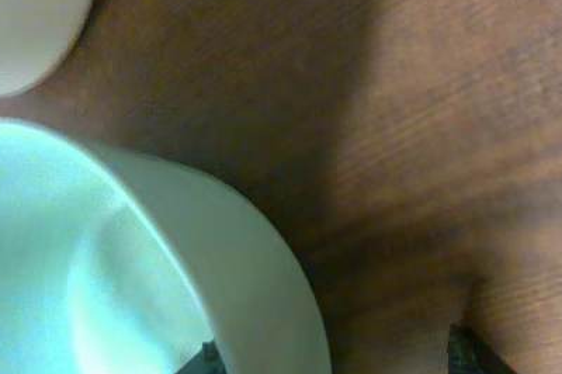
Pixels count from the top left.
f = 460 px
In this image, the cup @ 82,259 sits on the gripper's left.
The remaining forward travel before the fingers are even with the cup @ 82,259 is 4.4 cm.
